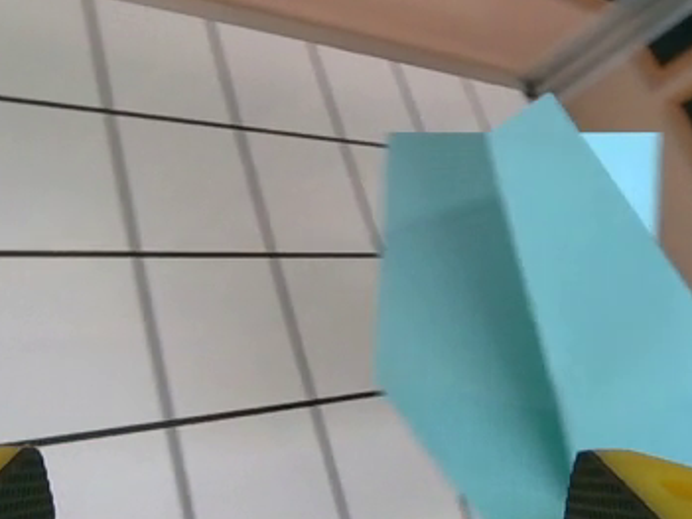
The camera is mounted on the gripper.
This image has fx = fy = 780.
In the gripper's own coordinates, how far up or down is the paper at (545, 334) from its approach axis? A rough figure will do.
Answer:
down by 65 mm
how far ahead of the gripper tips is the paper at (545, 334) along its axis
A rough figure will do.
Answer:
119 mm
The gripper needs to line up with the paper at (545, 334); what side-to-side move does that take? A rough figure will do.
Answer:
right by 70 mm
